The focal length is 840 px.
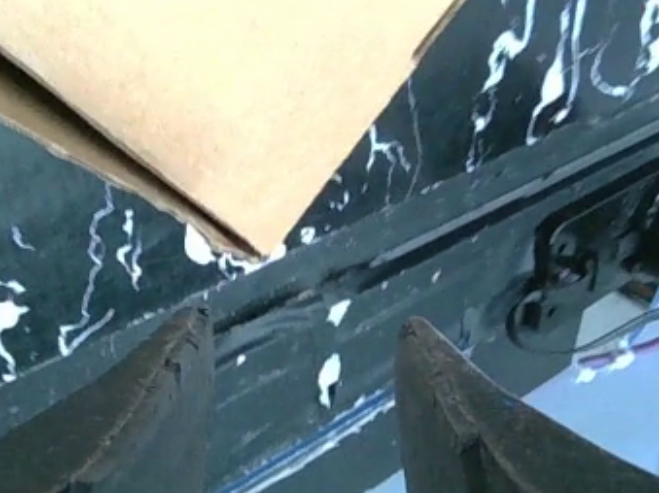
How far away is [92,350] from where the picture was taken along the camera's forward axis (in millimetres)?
263

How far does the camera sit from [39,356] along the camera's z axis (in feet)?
0.819

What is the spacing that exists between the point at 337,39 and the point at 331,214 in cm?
12.6

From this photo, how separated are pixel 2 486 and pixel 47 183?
0.166 meters

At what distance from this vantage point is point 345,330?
34.9 cm

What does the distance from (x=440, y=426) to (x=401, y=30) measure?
4.89 inches

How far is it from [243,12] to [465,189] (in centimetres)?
20.5

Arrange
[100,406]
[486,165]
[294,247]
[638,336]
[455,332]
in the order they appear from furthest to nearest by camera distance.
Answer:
[638,336] → [455,332] → [486,165] → [294,247] → [100,406]

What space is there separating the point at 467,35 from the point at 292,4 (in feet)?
0.499

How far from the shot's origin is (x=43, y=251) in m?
0.235

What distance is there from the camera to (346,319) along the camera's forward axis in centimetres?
34.7

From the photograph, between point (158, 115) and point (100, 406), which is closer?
point (100, 406)

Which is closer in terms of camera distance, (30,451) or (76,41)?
(30,451)

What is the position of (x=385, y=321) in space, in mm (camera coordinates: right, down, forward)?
(24, 32, 364)

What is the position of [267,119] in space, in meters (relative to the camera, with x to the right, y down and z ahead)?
(-0.014, -0.028, 0.183)

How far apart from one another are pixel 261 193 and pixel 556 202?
0.830 feet

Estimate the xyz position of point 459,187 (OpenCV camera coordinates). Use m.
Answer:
(0.055, -0.025, 0.354)

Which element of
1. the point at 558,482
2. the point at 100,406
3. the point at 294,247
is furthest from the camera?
the point at 294,247

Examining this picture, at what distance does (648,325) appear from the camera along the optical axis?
0.541 m

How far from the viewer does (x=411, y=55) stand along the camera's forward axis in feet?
0.667

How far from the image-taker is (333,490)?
0.387 metres

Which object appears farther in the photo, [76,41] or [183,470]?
[76,41]

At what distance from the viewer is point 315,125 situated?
7.59 inches
